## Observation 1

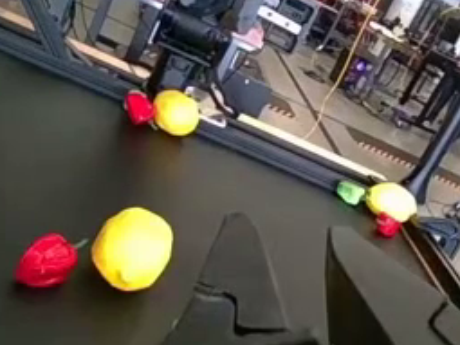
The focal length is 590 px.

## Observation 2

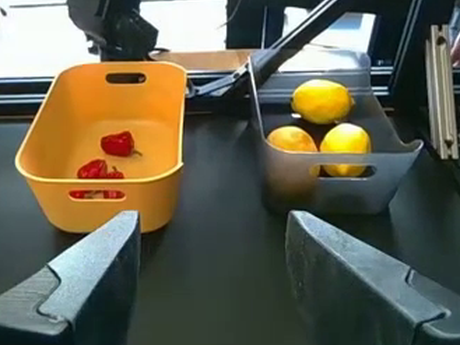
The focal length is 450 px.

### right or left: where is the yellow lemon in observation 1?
left

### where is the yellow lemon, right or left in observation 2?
right

